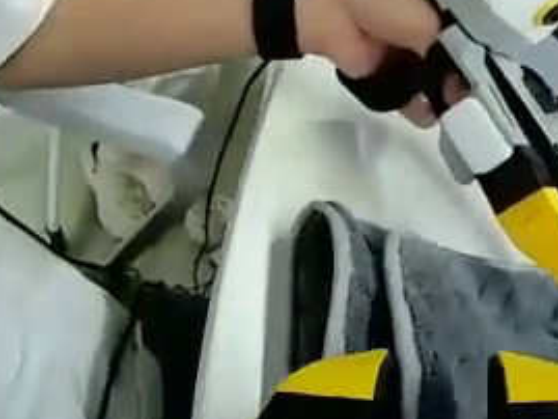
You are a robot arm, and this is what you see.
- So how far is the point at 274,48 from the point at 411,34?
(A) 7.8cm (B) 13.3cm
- (A)
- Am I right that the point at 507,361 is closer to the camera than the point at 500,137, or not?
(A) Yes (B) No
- (A)
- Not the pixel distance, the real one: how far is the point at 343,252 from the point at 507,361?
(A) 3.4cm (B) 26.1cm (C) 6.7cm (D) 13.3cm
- (C)
